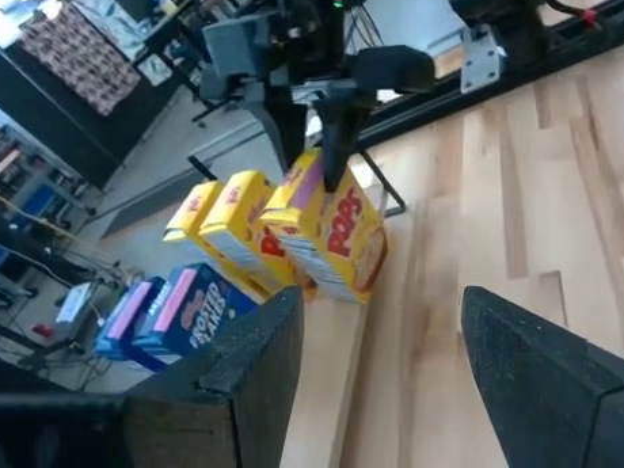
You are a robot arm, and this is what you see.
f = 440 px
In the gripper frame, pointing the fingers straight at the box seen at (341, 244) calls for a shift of 1.4 cm to the left and 8.9 cm down.
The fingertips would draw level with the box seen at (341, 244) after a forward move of 25.7 cm.
